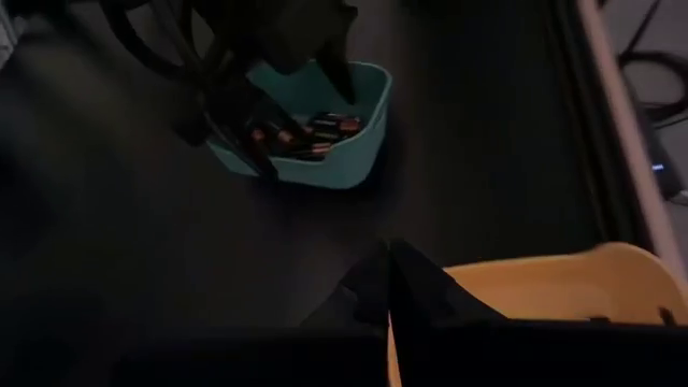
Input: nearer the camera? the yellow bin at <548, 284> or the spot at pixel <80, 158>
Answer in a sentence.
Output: Measured from the camera, the closer of the yellow bin at <548, 284> and the spot at pixel <80, 158> is the yellow bin at <548, 284>.
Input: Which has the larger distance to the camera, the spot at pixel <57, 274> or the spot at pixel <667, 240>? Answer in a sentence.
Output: From the camera's viewpoint, the farther of the spot at pixel <57, 274> and the spot at pixel <667, 240> is the spot at pixel <57, 274>.
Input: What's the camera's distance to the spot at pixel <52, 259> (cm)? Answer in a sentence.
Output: The spot at pixel <52, 259> sits 35.6 cm from the camera.
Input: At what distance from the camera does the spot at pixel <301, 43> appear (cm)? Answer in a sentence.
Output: The spot at pixel <301, 43> is at a depth of 19.2 cm.
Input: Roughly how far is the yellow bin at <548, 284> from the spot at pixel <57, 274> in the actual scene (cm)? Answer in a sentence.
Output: The segment joining the yellow bin at <548, 284> and the spot at pixel <57, 274> has a length of 44.3 cm.
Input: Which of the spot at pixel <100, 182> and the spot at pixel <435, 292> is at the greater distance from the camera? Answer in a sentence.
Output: When the spot at pixel <100, 182> and the spot at pixel <435, 292> are compared by camera distance, the farther is the spot at pixel <100, 182>.
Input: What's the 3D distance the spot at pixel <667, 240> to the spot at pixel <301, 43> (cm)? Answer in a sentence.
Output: A string stretched from the spot at pixel <667, 240> to the spot at pixel <301, 43> would measure 26.2 cm.
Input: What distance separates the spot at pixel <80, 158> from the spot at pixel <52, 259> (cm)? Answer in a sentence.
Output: The distance separating the spot at pixel <80, 158> and the spot at pixel <52, 259> is roughly 12.1 cm.
